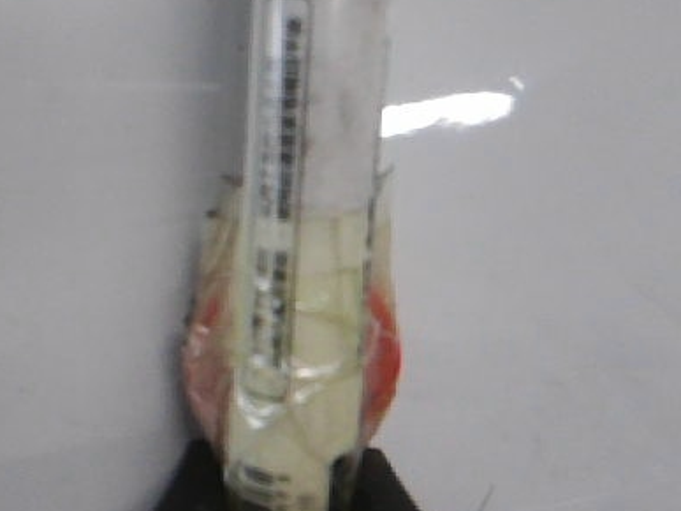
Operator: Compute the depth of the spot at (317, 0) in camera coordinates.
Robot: 3.4 in.
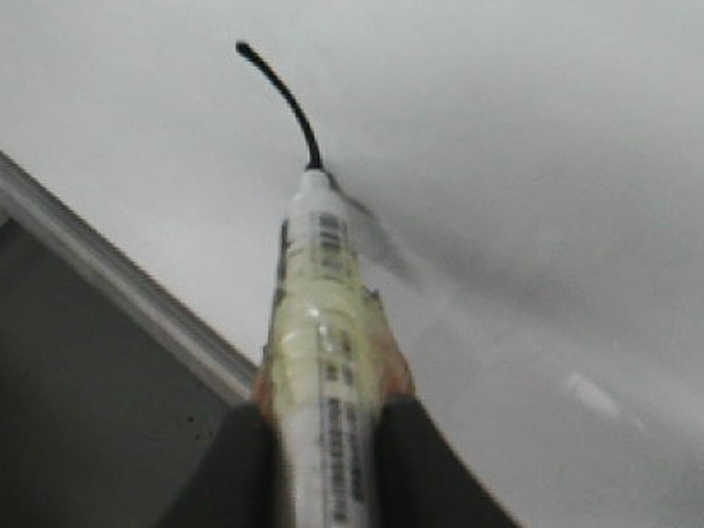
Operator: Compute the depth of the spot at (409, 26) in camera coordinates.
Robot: 5.9 in.
